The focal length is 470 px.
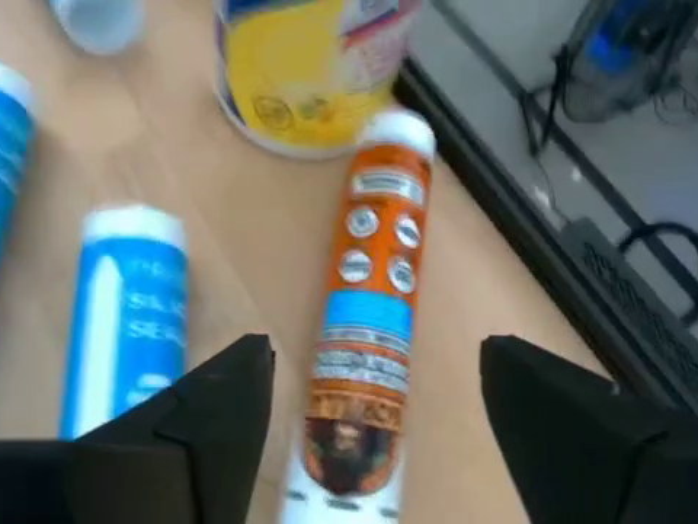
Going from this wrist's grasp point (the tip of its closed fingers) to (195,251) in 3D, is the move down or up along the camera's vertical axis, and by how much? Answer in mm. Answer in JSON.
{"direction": "up", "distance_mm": 25}

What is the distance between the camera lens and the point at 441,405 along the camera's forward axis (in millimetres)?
242

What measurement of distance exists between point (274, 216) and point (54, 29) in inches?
7.58

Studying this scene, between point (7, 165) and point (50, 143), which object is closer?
point (7, 165)

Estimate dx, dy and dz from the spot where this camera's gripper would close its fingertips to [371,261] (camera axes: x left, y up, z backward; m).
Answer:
(-0.004, 0.019, -0.106)

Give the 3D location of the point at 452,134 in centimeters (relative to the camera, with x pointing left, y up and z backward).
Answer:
(-6.6, 8.1, -30.0)

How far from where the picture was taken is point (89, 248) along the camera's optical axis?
0.640 ft

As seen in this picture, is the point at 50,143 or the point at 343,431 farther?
the point at 50,143

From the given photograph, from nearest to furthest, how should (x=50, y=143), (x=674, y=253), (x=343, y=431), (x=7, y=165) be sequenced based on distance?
(x=343, y=431), (x=7, y=165), (x=50, y=143), (x=674, y=253)

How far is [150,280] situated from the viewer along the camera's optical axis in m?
0.193

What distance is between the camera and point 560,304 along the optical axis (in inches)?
11.06

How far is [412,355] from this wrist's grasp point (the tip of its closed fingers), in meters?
0.146

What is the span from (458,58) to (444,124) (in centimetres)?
141.0

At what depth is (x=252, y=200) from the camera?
0.885 feet

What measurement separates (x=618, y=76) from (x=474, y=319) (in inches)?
60.44

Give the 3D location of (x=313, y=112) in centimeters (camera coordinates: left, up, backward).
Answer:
(1.9, 8.0, -25.1)

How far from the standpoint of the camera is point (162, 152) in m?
0.271

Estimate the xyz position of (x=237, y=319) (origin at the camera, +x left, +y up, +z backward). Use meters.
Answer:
(0.058, -0.030, -0.239)

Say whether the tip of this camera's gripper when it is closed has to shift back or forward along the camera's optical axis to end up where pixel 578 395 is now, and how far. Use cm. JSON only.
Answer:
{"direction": "back", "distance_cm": 3.9}

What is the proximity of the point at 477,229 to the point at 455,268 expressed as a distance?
0.033 metres

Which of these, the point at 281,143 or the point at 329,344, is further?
the point at 281,143

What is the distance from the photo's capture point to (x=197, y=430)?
0.060 metres

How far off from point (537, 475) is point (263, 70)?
213 mm

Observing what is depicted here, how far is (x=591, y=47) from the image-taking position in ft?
4.388

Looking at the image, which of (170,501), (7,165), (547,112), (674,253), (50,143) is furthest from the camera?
(547,112)

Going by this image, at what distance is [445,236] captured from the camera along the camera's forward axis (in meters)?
0.286

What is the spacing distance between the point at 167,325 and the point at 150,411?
13.5 cm
